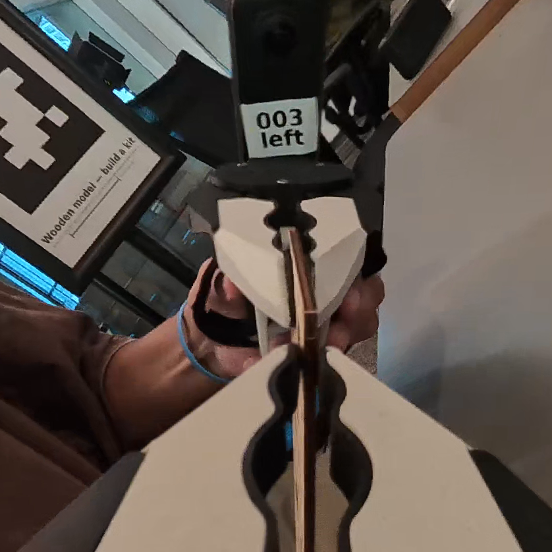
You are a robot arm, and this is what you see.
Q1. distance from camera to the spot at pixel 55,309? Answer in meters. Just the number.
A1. 0.473

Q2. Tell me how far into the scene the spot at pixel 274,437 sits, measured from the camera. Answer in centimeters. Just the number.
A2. 9.8

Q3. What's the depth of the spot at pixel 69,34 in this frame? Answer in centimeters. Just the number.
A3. 503.6

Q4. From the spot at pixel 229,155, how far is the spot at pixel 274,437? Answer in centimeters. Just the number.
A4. 131.4

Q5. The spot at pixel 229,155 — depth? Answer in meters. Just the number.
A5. 1.375

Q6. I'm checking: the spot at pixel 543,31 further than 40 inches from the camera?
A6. No.

